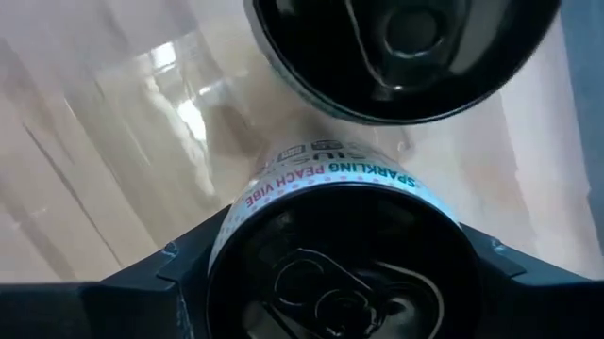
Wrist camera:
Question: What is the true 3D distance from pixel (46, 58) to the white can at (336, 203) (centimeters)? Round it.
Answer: 22 cm

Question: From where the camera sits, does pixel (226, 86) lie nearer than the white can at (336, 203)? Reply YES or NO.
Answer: NO

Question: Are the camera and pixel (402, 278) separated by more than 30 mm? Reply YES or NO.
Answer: YES

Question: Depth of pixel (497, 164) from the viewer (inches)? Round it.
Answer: 9 in

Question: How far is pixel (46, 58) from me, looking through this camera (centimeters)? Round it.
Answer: 19 cm

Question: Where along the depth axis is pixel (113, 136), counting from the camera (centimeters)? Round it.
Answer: 21 cm

